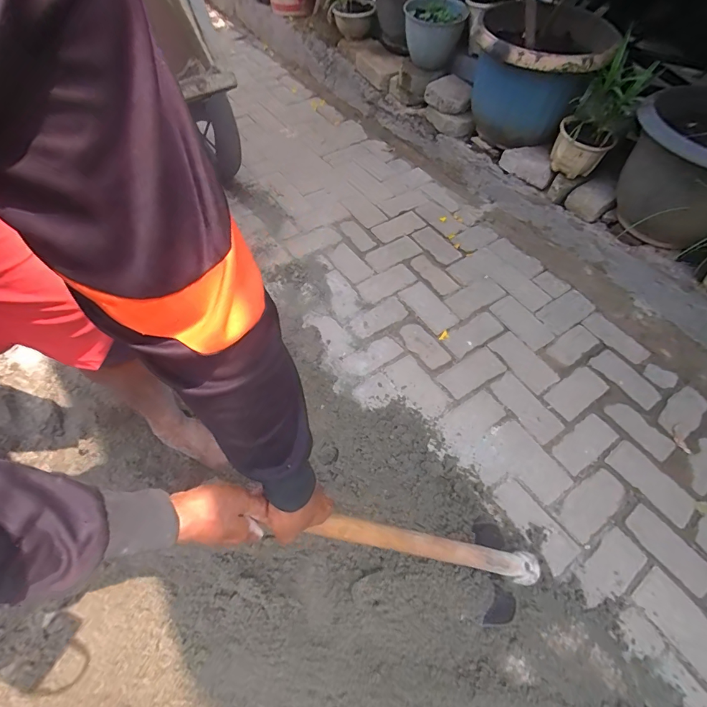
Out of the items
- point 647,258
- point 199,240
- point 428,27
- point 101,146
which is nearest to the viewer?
point 101,146

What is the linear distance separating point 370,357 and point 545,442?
515 millimetres

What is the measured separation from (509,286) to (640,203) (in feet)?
1.360

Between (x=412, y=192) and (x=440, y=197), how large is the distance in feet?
0.372

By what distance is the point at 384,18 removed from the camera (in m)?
1.529

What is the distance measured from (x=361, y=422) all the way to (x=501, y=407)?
0.385 m

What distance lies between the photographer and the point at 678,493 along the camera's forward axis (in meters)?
0.919

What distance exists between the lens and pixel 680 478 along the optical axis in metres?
0.936

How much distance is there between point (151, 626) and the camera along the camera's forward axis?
0.756 metres

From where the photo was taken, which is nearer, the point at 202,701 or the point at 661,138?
the point at 202,701

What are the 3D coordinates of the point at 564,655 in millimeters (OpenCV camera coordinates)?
(408, 579, 771)

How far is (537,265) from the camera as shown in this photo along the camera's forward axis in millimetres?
1305

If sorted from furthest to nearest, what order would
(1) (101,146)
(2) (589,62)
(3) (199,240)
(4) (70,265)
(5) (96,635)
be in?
(2) (589,62)
(5) (96,635)
(3) (199,240)
(4) (70,265)
(1) (101,146)

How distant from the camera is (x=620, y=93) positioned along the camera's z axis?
0.984 meters

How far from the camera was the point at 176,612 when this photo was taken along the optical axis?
2.510ft

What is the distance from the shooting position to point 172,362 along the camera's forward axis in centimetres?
30.8

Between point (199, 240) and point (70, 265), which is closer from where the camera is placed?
point (70, 265)

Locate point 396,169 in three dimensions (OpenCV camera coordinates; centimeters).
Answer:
(18.4, -77.6, 160.2)

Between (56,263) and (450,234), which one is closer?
(56,263)

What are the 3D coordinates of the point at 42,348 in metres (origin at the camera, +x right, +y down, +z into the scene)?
(-0.472, -0.009, 0.612)

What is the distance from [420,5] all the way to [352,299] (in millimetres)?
1120

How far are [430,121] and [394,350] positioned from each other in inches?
39.37

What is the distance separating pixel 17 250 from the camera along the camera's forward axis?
47.1cm
